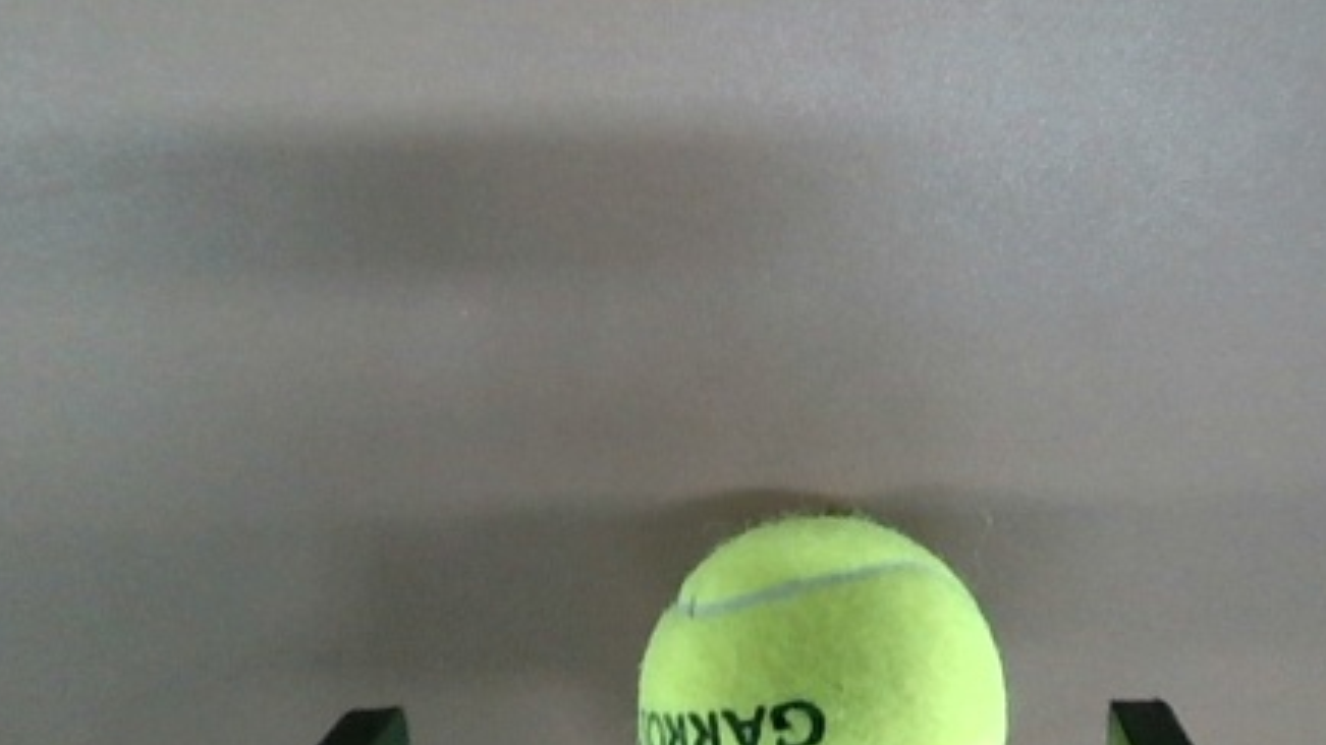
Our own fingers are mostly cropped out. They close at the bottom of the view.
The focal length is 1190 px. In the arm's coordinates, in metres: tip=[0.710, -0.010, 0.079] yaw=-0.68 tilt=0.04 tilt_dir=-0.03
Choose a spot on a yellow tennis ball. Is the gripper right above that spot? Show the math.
Yellow tennis ball: pixel (820, 670)
Spot straight below the gripper: (764, 637)
Gap right in the image ≈ 0.009 m
Gap up in the image ≈ -0.004 m
Image right, in the arm's axes = (cos(yaw), sin(yaw)) = (cos(-0.68), sin(-0.68)) = (0.778, -0.629)
Image up, in the arm's axes = (-sin(yaw), cos(yaw)) = (0.629, 0.778)
Move = gap right * image right + gap up * image up = 0.009 * (0.778, -0.629) + (-0.004) * (0.629, 0.778) = (0.004, -0.009) m
Goal = tip + move = (0.710, -0.010) + (0.004, -0.009) = (0.714, -0.019) m
Distance to move = sqrt(0.004^2 + (-0.009)^2) = 0.010 m
Lined up (within 0.02 m)? 0.010 < 0.02, so yes
